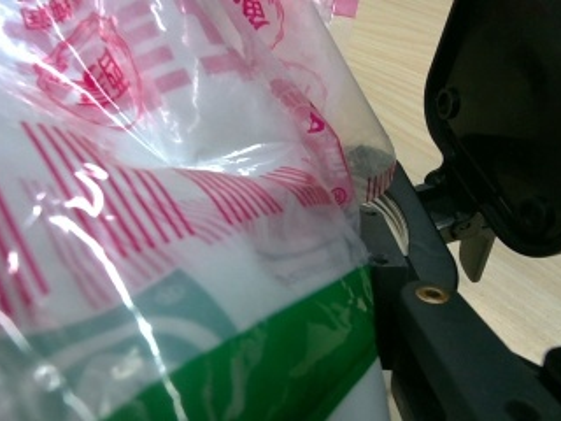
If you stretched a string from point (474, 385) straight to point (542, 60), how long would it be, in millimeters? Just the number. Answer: 78
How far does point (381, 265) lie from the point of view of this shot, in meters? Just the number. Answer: 0.08
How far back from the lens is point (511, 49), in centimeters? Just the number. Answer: 9
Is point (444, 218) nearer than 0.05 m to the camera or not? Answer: no
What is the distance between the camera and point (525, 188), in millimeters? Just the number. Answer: 95
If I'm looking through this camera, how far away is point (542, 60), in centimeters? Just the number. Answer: 9
